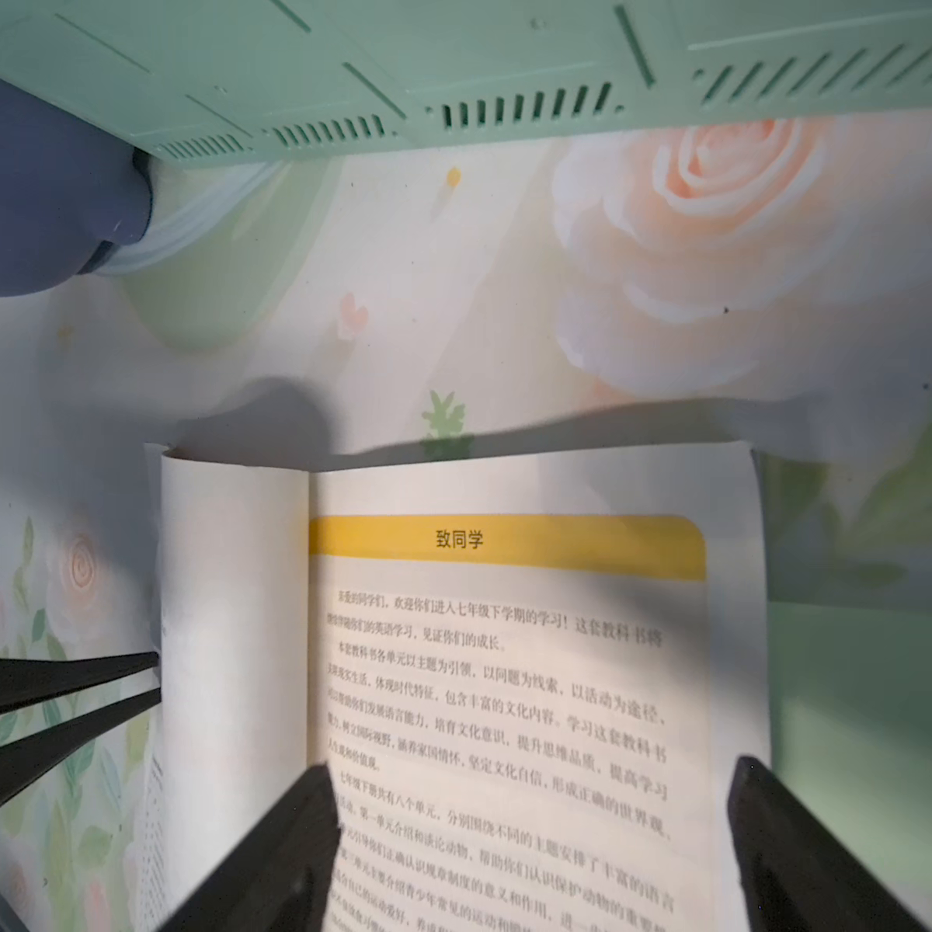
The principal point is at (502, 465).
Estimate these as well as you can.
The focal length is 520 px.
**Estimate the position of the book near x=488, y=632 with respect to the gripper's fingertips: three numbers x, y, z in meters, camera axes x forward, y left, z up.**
(0.069, 0.008, 0.005)

